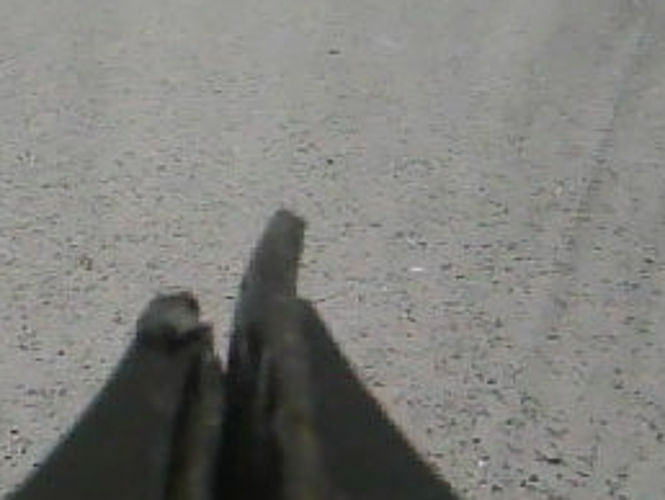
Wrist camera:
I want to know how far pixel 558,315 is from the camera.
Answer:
Estimated at 37.7 cm.
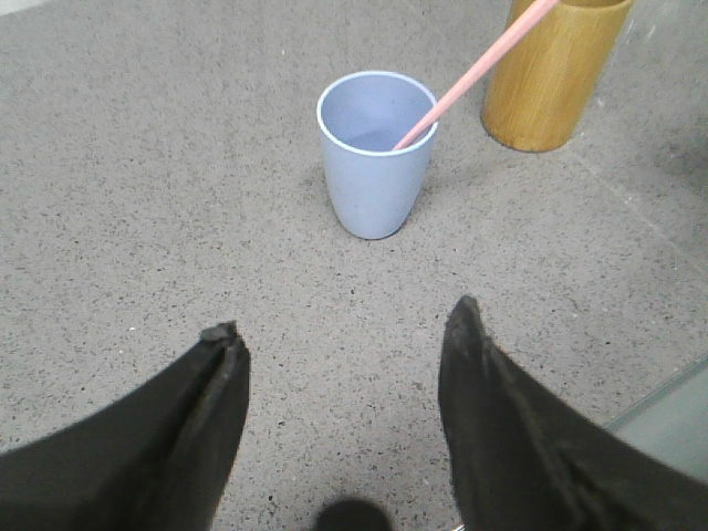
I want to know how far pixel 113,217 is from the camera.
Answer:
Estimated at 42.7 cm.
